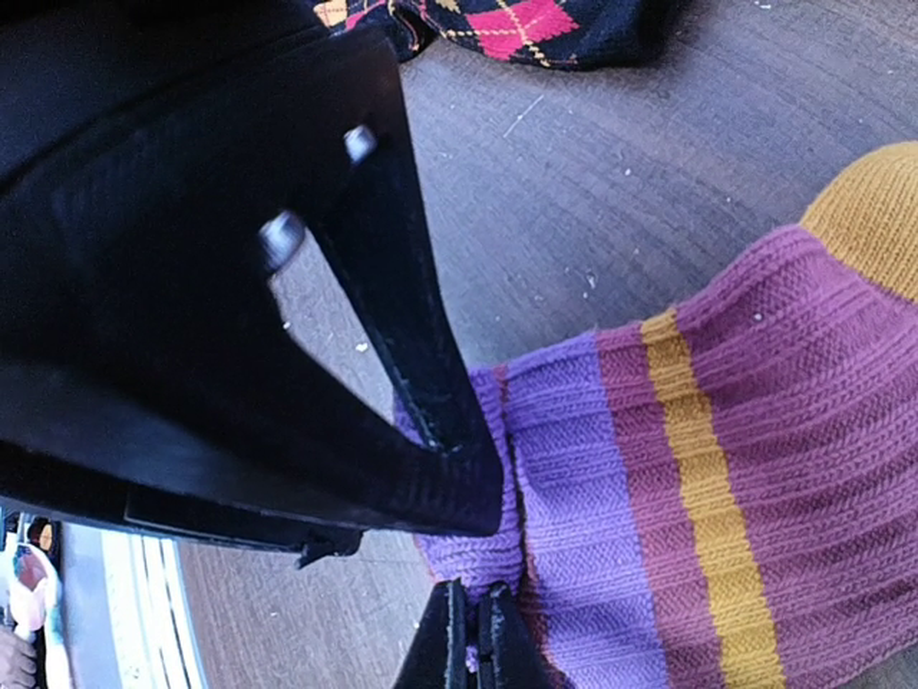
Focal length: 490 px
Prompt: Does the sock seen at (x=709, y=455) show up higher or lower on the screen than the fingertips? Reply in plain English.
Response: In the frame, the sock seen at (x=709, y=455) appears higher than the fingertips.

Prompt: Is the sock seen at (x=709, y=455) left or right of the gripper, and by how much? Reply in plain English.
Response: The off-center distance of the sock seen at (x=709, y=455) from the gripper centerline is 4.1 centimetres to the right.

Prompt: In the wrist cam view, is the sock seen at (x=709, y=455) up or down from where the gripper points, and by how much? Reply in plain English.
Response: In the wrist camera image, the vertical offset of the sock seen at (x=709, y=455) from the gripper's pointing line is 3.8 centimetres up.

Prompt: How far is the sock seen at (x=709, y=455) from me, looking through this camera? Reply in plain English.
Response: The range from the camera to the sock seen at (x=709, y=455) is 7.6 centimetres.

